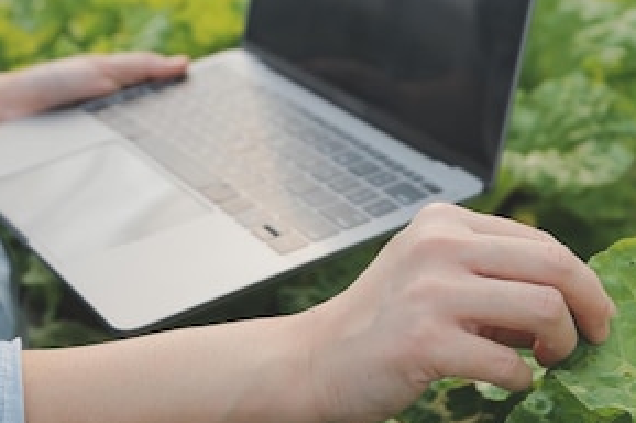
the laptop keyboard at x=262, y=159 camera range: 116 centimetres
